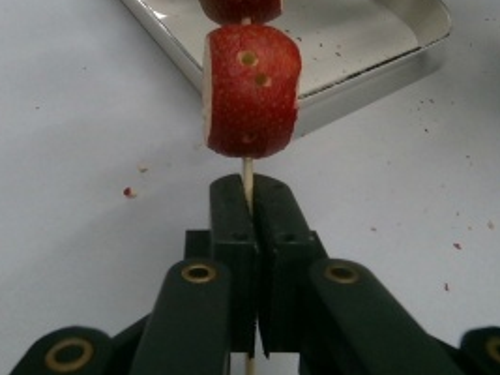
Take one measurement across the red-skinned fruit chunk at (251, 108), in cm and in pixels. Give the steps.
True span: about 2.7 cm
Edge pixels: (251, 25), (251, 156)
Span in pixels = 156 - 25 = 131 px
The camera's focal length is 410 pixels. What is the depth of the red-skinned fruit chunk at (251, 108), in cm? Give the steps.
Distance = focal length * true span / span in pixels = 410 * 2.7 / 131 = 8.5 cm
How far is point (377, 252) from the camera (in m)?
0.14
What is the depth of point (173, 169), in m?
0.14
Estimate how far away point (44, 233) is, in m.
0.12
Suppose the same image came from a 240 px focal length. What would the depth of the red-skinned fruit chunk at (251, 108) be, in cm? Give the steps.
Distance = focal length * true span / span in pixels = 240 * 2.7 / 131 = 4.9 cm
